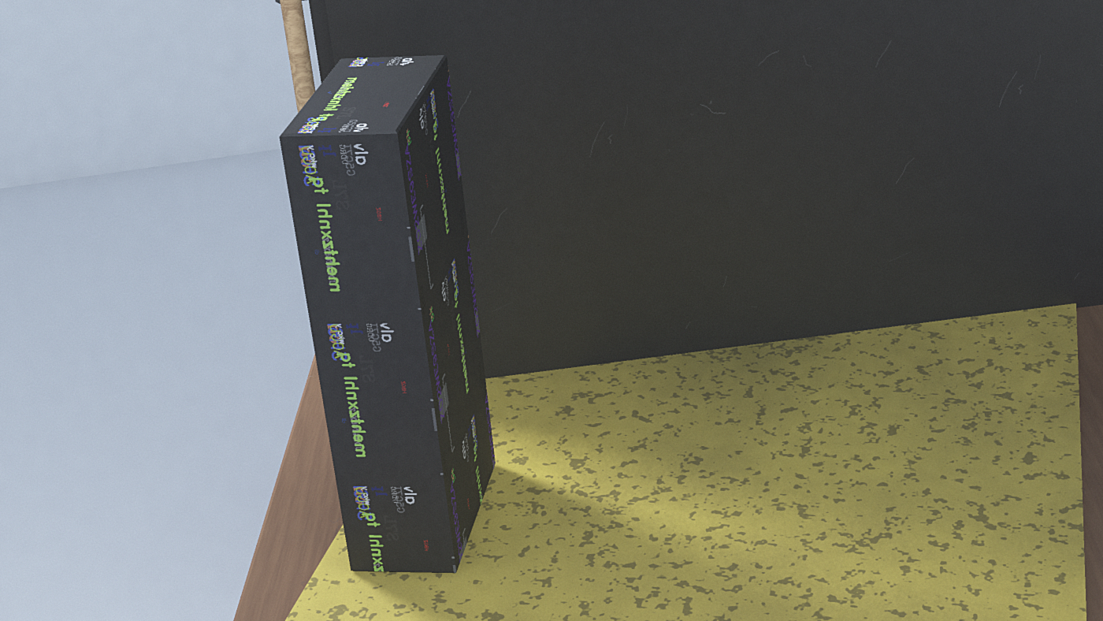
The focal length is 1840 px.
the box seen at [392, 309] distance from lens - 65.2cm.
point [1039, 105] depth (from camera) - 80.9cm.
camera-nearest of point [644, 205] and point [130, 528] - Point [644, 205].
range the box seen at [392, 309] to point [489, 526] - 11.9cm.
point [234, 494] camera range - 259.9cm.
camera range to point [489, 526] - 72.8cm.
